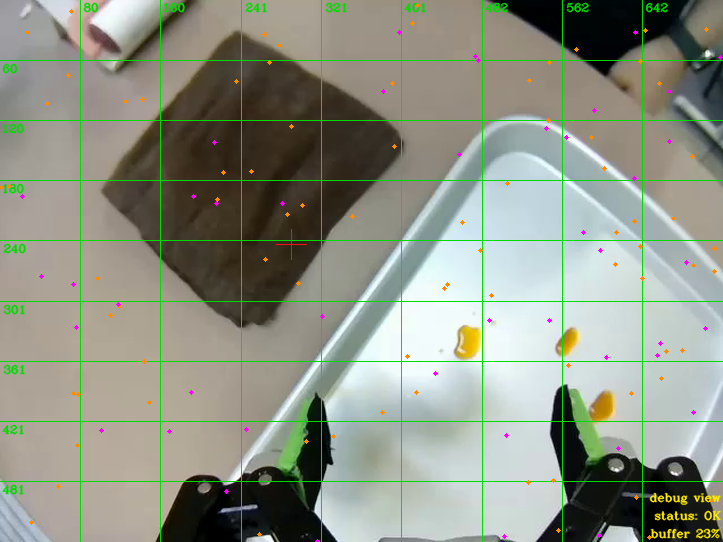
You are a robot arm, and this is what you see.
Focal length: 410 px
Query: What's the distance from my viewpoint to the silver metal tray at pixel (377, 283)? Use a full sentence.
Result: The silver metal tray at pixel (377, 283) is at a depth of 22.4cm.
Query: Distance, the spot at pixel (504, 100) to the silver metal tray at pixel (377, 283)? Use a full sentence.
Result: The distance of the spot at pixel (504, 100) from the silver metal tray at pixel (377, 283) is about 16.9cm.
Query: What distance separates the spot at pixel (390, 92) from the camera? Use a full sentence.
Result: From where the picture was taken, the spot at pixel (390, 92) is about 27.5cm away.
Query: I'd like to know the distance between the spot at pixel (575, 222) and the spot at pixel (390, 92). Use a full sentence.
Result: The spot at pixel (575, 222) and the spot at pixel (390, 92) sit about 15.6cm from each other.
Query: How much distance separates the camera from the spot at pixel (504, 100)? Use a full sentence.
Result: From the lens, the spot at pixel (504, 100) is about 27.3cm away.
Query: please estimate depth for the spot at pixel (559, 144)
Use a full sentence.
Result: The distance between the lens and the spot at pixel (559, 144) is 24.7cm.
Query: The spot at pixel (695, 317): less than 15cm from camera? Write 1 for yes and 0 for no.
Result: 0
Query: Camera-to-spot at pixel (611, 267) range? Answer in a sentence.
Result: The distance between the camera and the spot at pixel (611, 267) comes out to 24.9cm.
